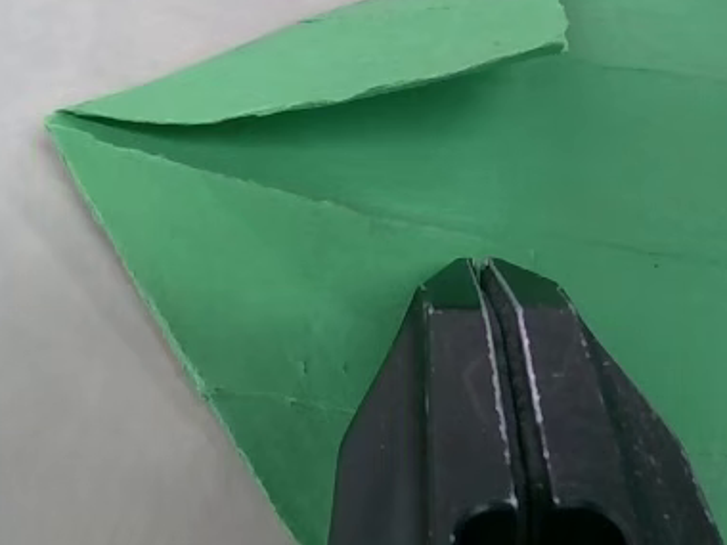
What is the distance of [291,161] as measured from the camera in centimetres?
10.9

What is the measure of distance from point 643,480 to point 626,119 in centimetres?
7.3

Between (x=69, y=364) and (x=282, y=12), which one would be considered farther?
(x=282, y=12)

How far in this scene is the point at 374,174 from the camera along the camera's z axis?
10.9 cm

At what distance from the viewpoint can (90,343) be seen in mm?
99

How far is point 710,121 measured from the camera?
0.118 m

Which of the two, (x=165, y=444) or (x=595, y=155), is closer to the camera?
(x=165, y=444)

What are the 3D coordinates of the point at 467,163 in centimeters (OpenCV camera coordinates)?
(1.6, -1.6, 11.2)

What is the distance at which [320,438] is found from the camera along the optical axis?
0.298 ft

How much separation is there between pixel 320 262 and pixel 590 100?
0.172ft

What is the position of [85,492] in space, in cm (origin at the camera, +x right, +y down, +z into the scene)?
(-3.2, 2.5, 9.0)

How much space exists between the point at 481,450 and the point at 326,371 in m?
0.038

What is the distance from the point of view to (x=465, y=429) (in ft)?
0.202

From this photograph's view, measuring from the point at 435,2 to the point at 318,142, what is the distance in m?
0.041

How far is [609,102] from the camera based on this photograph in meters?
0.118

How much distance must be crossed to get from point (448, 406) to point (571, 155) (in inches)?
2.46

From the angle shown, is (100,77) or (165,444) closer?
(165,444)

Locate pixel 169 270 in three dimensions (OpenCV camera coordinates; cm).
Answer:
(-2.5, 0.0, 10.1)

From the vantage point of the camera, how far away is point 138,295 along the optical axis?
0.101 meters

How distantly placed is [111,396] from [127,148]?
3.7cm

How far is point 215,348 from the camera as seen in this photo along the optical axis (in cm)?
9.7
